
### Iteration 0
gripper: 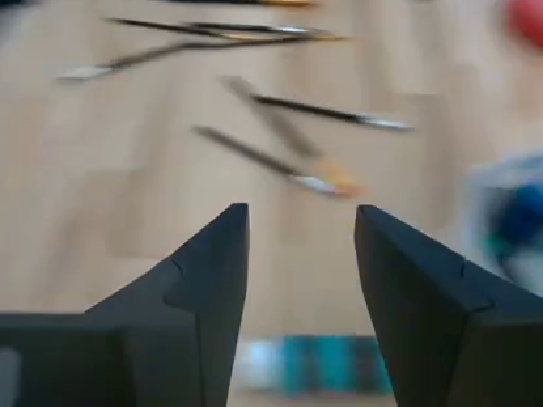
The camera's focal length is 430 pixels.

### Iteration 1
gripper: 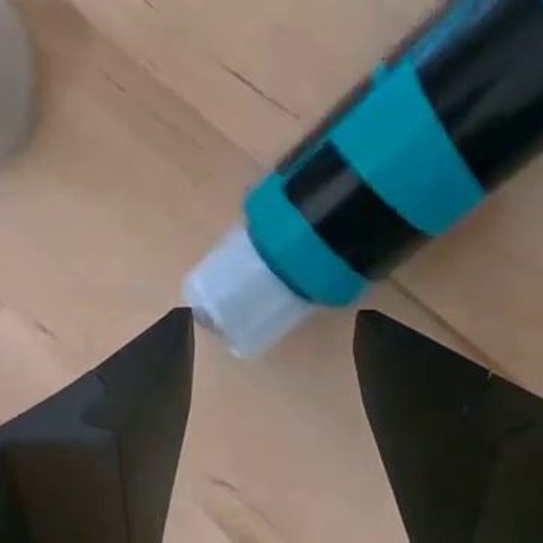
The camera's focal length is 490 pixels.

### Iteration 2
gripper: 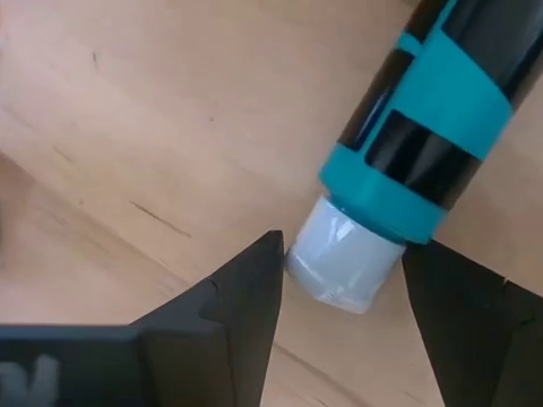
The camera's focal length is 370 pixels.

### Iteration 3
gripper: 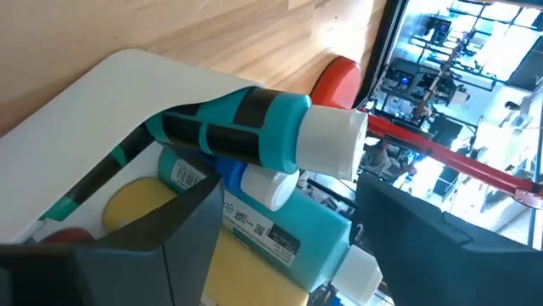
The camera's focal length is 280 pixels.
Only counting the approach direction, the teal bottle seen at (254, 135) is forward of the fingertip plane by 0.7 cm.
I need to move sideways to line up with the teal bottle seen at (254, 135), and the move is 1.7 cm left.
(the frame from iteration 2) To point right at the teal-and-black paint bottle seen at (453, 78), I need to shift 1.9 cm right and 5.4 cm up.
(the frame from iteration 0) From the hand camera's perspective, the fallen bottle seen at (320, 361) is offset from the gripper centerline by 12.9 cm down.
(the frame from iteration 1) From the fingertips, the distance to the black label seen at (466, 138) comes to 5.7 cm.
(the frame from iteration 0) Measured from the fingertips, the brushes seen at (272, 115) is 29.2 cm away.
